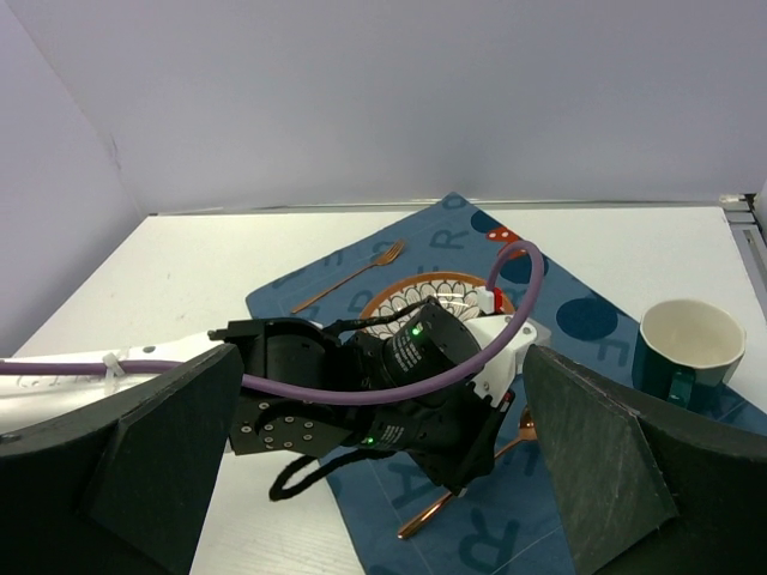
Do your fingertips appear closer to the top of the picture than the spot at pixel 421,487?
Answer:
yes
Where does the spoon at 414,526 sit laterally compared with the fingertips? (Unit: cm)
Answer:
right by 3.3 centimetres
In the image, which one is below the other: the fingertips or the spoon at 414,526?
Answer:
the spoon at 414,526
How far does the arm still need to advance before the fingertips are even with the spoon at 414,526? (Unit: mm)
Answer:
roughly 40 millimetres
